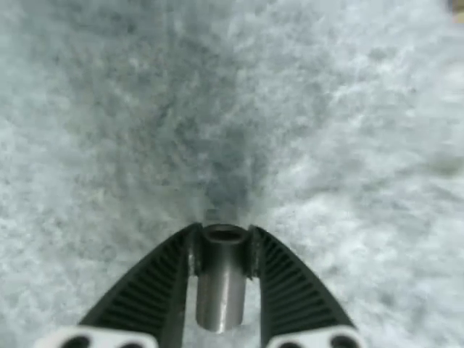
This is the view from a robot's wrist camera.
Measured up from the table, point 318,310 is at 5.9 centimeters.
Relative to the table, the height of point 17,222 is 0.0 centimeters.
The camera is 13.1 centimeters above the table.
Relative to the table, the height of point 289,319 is 6.1 centimeters.
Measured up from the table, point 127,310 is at 6.4 centimeters.
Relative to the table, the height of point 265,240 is 2.5 centimeters.
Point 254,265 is 3.0 centimeters above the table.
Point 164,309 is 6.0 centimeters above the table.
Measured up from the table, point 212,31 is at 0.0 centimeters.
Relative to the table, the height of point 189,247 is 3.4 centimeters.
